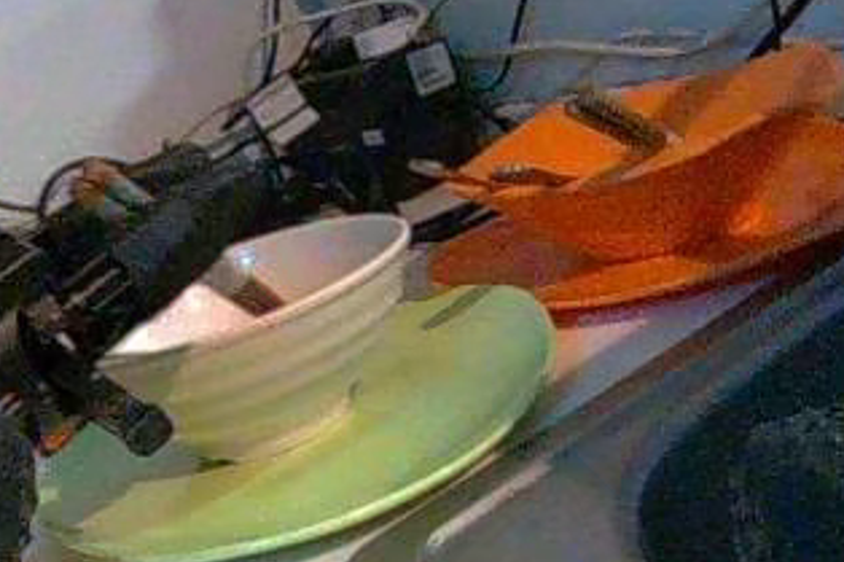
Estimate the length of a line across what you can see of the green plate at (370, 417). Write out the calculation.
Actual size ≈ 20.4 cm
Edge pixels: (60, 541), (552, 345)
Apparent size = √((552 - 60)² + (541 - 345)²) = 530 px
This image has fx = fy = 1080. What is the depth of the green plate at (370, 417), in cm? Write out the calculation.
Depth = focal length × actual size / apparent size = 1080 × 20.4 / 530 = 41.6 cm
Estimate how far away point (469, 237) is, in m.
0.60
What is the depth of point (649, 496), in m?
0.34
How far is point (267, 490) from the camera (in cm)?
39.9
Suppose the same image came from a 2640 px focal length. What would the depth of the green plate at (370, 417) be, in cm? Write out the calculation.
Depth = focal length × actual size / apparent size = 2640 × 20.4 / 530 = 101.6 cm
